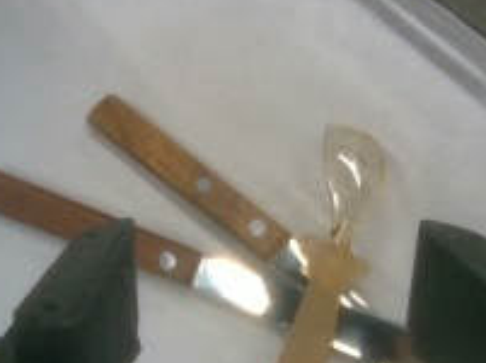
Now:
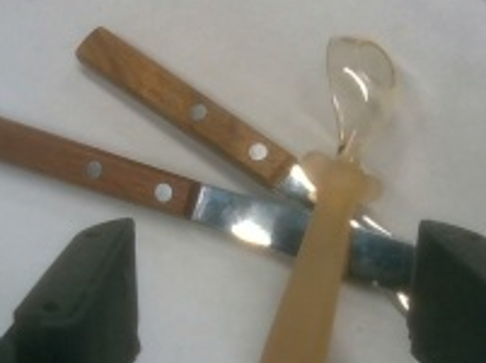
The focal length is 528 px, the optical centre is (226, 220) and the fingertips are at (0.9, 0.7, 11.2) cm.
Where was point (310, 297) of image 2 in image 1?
out of view
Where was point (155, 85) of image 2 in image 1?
[162, 156]
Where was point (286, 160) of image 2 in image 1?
[283, 238]
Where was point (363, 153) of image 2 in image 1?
[354, 236]
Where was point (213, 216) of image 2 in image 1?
[213, 284]
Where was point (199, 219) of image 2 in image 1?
[199, 286]
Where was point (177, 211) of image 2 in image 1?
[179, 279]
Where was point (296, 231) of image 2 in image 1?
[290, 305]
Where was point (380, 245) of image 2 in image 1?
[366, 321]
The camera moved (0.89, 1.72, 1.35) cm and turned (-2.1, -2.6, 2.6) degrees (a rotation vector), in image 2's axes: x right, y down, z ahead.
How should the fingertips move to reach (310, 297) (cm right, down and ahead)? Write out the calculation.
Same point in image 1: out of view, so can't triangulate
Depth ≈ 14.8 cm
Right of the camera = (x - centre x) · depth / focal length = (310 - 226) · 14.8 / 528 = 2.4 cm
Down from the camera = (y - centre y) · depth / focal length = (297 - 220) · 14.8 / 528 = 2.2 cm
Offset = (right, down, depth) - fingertips = (2.4, 2.2, 14.8) - (0.9, 0.7, 11.2) = (1.5, 1.5, 3.6) cm
Between the fingers? no
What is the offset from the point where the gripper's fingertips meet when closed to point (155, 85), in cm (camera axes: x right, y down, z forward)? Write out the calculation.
Same point in image 1: (162, 156)
Lens distortion: small
Without the rotation = (162, 156) rotated by (2.1, 2.6, -2.6) degrees = (183, 139)
Disparity in y = 139 - 85 = 54 px
Pixels from centre = 139 - 220 = -81 px
Depth = (focal length · move down - pixels from centre · move ahead) / disparity = (528 · 1.72 - (-81) · 1.35) / 54 = (908.16 - (-109.35)) / 54 = 1017.51 / 54 = 18.8 cm
Right of the camera = (x - centre x) · depth / focal length = (155 - 226) · 18.8 / 528 = -2.5 cm
Down from the camera = (y - centre y) · depth / focal length = (85 - 220) · 18.8 / 528 = -4.8 cm
Offset = (right, down, depth) - fingertips = (-2.5, -4.8, 18.8) - (0.9, 0.7, 11.2) = (-3.4, -5.5, 7.6) cm
Between the fingers? no
